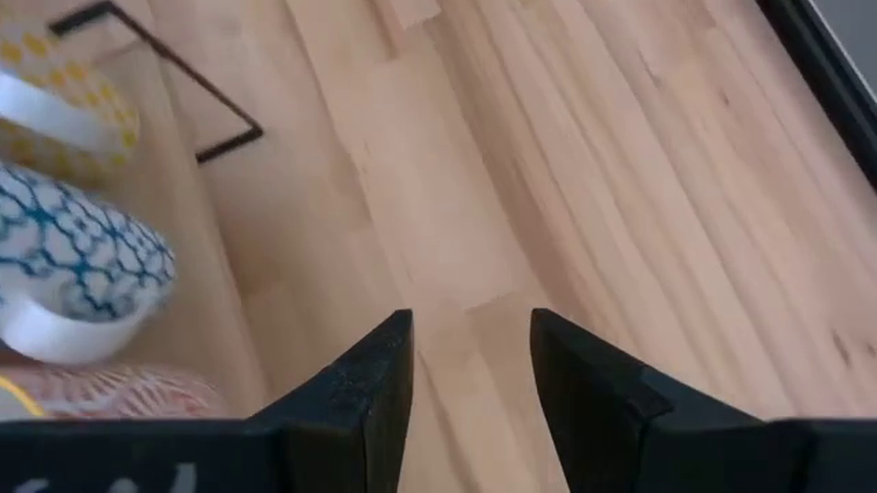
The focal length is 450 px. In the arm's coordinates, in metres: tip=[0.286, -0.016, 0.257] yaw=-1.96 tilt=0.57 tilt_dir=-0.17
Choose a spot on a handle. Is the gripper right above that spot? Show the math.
Handle: pixel (34, 108)
Where the gripper would land: (493, 337)
Error right in the image: about -0.177 m
Error up in the image: about 0.087 m
Image right, in the arm's axes = (cos(yaw), sin(yaw)) = (cos(-1.96), sin(-1.96)) = (-0.379, -0.925)
Image up, in the arm's axes = (-sin(yaw), cos(yaw)) = (0.925, -0.379)
Move = error right * image right + error up * image up = -0.177 * (-0.379, -0.925) + 0.087 * (0.925, -0.379) = (0.148, 0.131) m
Goal = tip + move = (0.286, -0.016) + (0.148, 0.131) = (0.434, 0.115) m
Distance to move = sqrt(0.148^2 + 0.131^2) = 0.198 m
Lined up (within 0.02 m)? 0.198 >= 0.02, so no
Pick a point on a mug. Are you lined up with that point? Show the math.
Mug: pixel (87, 262)
Where the gripper would land: (493, 337)
Error right in the image: about -0.165 m
Error up in the image: about 0.028 m
Image right, in the arm's axes = (cos(yaw), sin(yaw)) = (cos(-1.96), sin(-1.96)) = (-0.379, -0.925)
Image up, in the arm's axes = (-sin(yaw), cos(yaw)) = (0.925, -0.379)
Move = error right * image right + error up * image up = -0.165 * (-0.379, -0.925) + 0.028 * (0.925, -0.379) = (0.088, 0.142) m
Goal = tip + move = (0.286, -0.016) + (0.088, 0.142) = (0.374, 0.126) m
Distance to move = sqrt(0.088^2 + 0.142^2) = 0.167 m
Lined up (within 0.02 m)? 0.167 >= 0.02, so no
